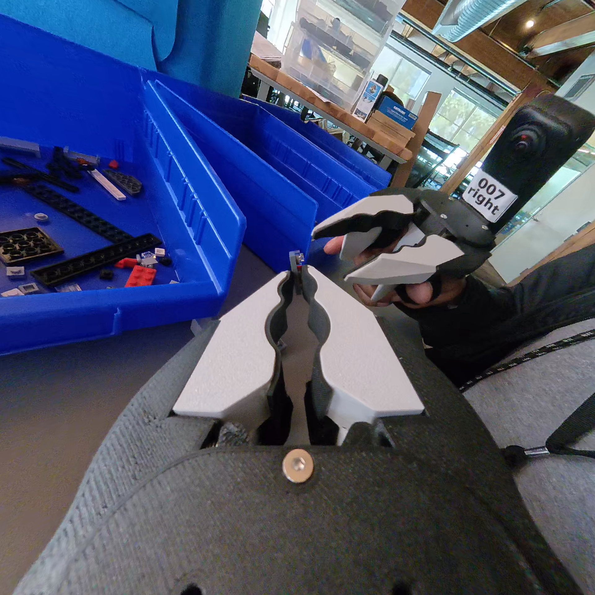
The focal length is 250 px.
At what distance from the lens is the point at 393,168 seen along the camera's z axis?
1.547 metres

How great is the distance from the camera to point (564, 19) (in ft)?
12.940

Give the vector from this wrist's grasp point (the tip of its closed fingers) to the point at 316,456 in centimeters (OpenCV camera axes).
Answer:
(0.4, 4.9, -10.1)

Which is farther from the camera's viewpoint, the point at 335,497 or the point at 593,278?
the point at 593,278

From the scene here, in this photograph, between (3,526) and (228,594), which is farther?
(3,526)

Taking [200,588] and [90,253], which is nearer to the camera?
[200,588]

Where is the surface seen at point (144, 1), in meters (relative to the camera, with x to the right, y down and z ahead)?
(-0.180, -0.348, 0.293)

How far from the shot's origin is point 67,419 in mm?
136

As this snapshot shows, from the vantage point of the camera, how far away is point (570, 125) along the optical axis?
0.150 m

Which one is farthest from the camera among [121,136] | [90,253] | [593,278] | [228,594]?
[121,136]

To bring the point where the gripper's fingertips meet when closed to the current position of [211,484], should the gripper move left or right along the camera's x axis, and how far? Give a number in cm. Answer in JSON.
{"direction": "left", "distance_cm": 1.7}

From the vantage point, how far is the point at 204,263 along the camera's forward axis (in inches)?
7.43

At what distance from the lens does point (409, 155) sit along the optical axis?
1270mm

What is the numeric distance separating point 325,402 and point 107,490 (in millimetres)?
52

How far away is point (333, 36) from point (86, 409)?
1.639 metres

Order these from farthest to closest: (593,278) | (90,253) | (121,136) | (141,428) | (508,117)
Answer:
(508,117)
(121,136)
(593,278)
(90,253)
(141,428)

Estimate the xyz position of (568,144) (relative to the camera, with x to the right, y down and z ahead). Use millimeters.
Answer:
(168, -95, 155)

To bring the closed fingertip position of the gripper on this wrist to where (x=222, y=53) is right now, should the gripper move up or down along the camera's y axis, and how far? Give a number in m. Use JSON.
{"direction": "up", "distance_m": 0.344}

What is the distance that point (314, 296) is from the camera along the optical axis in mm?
109

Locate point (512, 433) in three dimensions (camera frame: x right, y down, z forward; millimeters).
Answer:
(178, 112, 207)

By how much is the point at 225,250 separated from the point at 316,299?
3.51 inches

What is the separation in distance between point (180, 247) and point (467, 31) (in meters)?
6.215

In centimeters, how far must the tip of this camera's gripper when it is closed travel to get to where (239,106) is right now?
41.0

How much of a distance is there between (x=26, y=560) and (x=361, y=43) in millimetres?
1703

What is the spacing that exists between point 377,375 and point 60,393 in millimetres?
176

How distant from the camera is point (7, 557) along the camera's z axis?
10.1 cm

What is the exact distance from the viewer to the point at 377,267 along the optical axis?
157 millimetres
